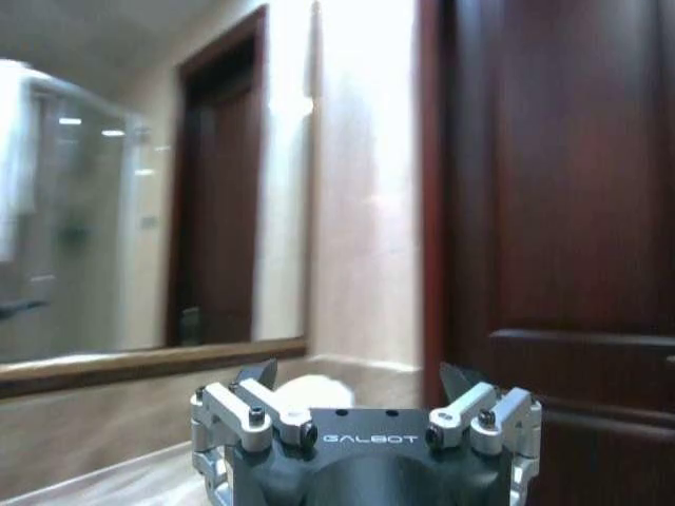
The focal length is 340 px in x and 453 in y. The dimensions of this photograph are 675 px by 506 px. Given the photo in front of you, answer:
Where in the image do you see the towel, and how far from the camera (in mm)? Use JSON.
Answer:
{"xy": [312, 393], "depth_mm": 940}

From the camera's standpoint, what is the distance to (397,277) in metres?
1.120

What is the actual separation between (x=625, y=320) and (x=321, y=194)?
96.6cm

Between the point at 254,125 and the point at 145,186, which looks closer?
the point at 254,125

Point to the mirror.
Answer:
(107, 242)

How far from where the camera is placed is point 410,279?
1093 mm

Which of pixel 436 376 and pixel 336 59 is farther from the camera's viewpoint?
pixel 336 59

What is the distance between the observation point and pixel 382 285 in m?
1.147

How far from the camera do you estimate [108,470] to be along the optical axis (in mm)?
663

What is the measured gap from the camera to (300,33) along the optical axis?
4.770 ft

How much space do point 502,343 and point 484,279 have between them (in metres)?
0.148

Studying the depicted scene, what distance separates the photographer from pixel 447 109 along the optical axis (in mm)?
1112

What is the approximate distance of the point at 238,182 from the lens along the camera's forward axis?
1.677 meters

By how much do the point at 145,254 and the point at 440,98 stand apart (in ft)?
5.595

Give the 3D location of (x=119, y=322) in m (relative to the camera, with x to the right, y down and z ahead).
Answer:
(-1.322, 0.292, 2.045)

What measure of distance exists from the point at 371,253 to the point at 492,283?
38.6 centimetres

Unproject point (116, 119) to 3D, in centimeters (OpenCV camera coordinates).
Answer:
(-141.3, -64.7, 215.5)

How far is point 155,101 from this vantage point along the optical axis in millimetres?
2021

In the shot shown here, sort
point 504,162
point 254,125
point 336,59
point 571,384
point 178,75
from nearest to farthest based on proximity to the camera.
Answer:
point 571,384, point 504,162, point 336,59, point 254,125, point 178,75
